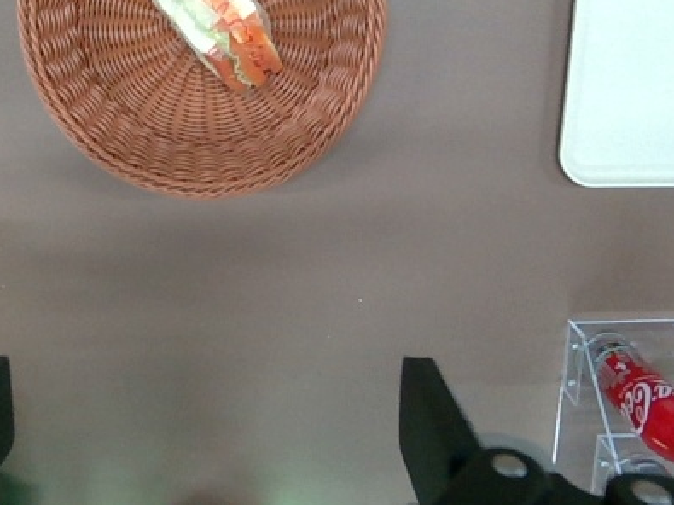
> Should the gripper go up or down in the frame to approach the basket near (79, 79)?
up
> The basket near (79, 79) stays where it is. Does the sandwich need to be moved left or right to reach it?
left
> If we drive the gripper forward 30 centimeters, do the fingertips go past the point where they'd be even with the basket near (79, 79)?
No
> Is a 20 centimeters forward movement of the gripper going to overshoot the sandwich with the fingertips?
No
